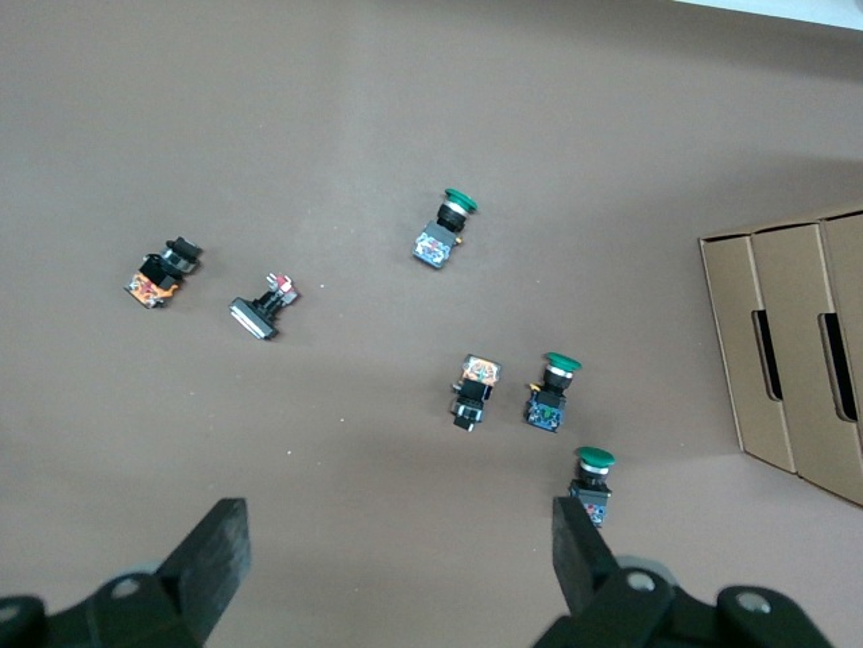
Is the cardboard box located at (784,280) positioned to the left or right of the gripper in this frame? right
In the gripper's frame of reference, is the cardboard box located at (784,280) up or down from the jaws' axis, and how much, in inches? up: 2.6 in
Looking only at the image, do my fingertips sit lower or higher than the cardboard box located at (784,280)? lower
